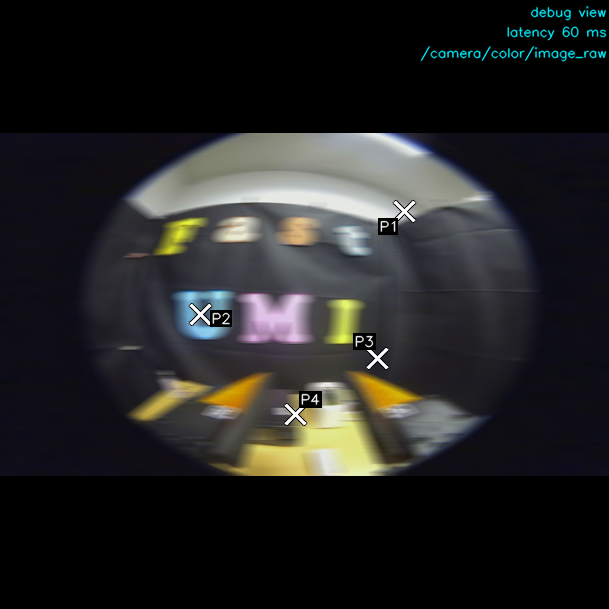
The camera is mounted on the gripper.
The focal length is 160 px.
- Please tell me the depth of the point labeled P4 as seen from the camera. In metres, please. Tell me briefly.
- It's 0.343m away.
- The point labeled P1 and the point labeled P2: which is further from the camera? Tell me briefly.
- My answer is the point labeled P1.
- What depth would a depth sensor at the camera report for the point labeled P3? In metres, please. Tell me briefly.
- Its depth is about 0.978m.
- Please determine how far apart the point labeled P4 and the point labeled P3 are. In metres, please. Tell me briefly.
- I'd say 0.820m.
